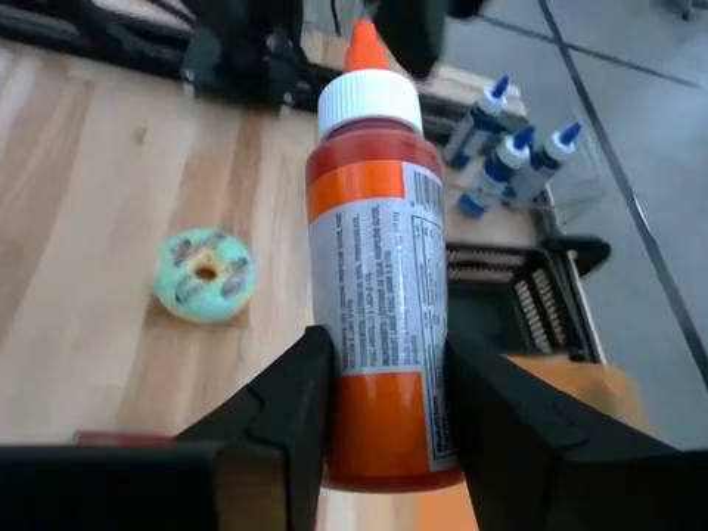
**Question:** When painting this scene from back to front, would the teal-iced donut be painted before the bottle at (373, 164)?
**Answer:** Yes

**Question:** If the image were mistakenly rotated a full 360 degrees, which side of centre would the small black basket at (511, 311) land on, right or left?
**Answer:** Right

**Question:** A rangefinder aimed at the teal-iced donut accidentally measured the bottle at (373, 164) instead. Is the resulting reading for the teal-iced donut too high or too low?
**Answer:** Too low

**Question:** If this photo were printed on clear film and viewed from the back, would the teal-iced donut be on the right or left of the bottle at (373, 164)?
**Answer:** Right

**Question:** Which way would a fan aimed from the bottle at (373, 164) at the teal-iced donut push the air, left or right as seen by the camera?
**Answer:** Left

